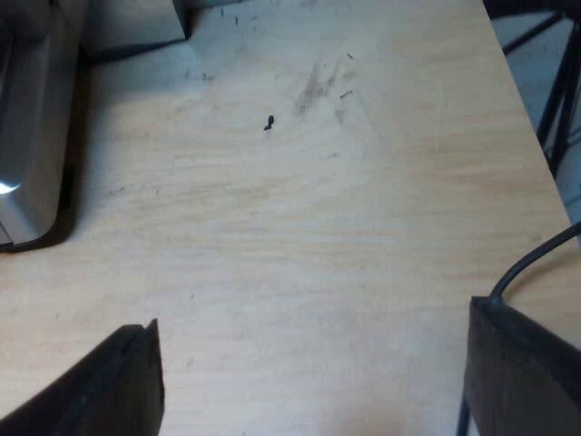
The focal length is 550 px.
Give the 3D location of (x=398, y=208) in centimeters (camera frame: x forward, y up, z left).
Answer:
(32.4, 1.2, -5.9)

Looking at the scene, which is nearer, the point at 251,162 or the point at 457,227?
the point at 457,227

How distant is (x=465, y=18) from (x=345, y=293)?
0.758ft

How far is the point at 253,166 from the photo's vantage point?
1.170 feet

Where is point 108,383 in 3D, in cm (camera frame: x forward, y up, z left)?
(8.3, -2.3, 2.8)

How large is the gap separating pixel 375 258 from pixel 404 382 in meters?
0.070

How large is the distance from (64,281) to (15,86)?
125mm

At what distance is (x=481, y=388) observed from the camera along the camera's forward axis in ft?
0.337

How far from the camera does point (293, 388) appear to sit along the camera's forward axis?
277 millimetres

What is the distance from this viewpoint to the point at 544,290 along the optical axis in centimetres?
28.6

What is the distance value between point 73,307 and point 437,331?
0.204 m

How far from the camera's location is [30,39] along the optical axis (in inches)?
14.49

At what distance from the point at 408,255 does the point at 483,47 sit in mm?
171

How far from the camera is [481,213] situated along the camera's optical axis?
12.39 inches

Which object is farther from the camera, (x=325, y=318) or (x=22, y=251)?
(x=22, y=251)

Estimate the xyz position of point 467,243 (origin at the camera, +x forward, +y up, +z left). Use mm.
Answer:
(306, -9, -93)

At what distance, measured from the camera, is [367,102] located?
0.372 metres

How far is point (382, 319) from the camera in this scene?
289mm

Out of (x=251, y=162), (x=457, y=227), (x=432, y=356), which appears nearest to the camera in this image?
(x=432, y=356)

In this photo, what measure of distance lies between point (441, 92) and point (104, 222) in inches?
9.16

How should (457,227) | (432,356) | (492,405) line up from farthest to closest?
(457,227) → (432,356) → (492,405)

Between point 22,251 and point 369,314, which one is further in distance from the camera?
point 22,251

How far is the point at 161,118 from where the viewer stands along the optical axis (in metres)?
0.391
